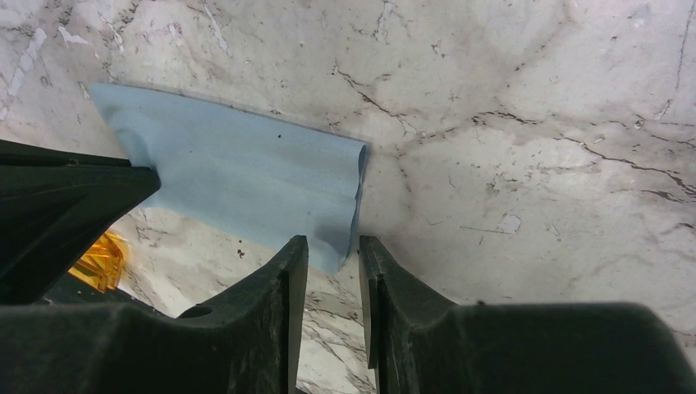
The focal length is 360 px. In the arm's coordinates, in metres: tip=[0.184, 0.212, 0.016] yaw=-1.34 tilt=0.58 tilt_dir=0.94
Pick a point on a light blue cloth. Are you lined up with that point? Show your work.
Light blue cloth: pixel (262, 176)
Going straight down, the gripper lands at: (340, 235)
Offset right in the picture ≈ -0.037 m
Offset up in the picture ≈ 0.022 m
Picture right, in the arm's axes = (cos(yaw), sin(yaw)) = (cos(-1.34), sin(-1.34)) = (0.229, -0.973)
Picture up, in the arm's axes = (-sin(yaw), cos(yaw)) = (0.973, 0.229)
Move = offset right * picture right + offset up * picture up = -0.037 * (0.229, -0.973) + 0.022 * (0.973, 0.229) = (0.013, 0.041) m
New position = tip + move = (0.184, 0.212) + (0.013, 0.041) = (0.197, 0.253) m
Distance to move = sqrt(0.013^2 + 0.041^2) = 0.043 m
Lined up (within 0.02 m)? 0.043 >= 0.02, so no
